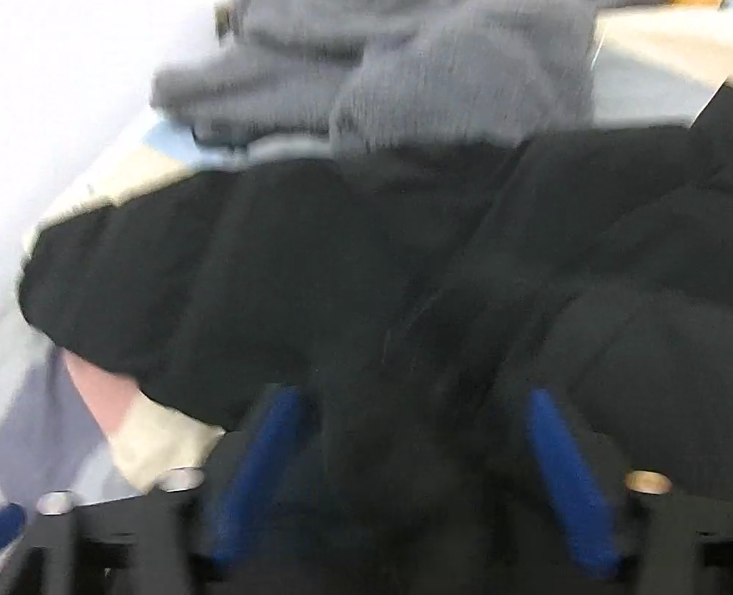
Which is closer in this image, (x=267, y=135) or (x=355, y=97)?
(x=355, y=97)

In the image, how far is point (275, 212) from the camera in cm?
27.5

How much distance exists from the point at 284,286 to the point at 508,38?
0.258m

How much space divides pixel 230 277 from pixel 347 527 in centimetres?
15.9

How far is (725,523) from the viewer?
0.054 meters

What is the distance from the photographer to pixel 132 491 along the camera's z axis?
0.826ft

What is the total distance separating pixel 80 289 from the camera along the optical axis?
0.349 m

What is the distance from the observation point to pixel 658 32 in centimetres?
32.6

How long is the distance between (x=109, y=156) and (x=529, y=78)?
2.024 feet

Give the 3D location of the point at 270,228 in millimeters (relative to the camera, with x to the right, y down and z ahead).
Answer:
(-59, -42, 272)

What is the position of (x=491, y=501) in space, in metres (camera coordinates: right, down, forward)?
(0.048, 0.082, 0.163)

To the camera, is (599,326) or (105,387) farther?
(105,387)

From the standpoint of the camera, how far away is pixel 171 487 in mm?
75

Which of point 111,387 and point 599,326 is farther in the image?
point 111,387

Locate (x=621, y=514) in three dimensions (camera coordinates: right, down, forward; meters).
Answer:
(0.043, 0.039, 0.063)

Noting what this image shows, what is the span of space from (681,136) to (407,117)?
7.12 inches

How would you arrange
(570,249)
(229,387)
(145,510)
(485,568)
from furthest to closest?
(229,387)
(570,249)
(485,568)
(145,510)

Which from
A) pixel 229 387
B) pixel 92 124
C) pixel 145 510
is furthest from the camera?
pixel 92 124

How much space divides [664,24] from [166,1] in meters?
1.155

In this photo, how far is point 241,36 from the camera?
0.554 m

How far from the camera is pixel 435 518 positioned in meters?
0.168

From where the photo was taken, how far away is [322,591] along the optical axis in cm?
17.0

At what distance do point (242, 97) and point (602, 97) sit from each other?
1.242 feet
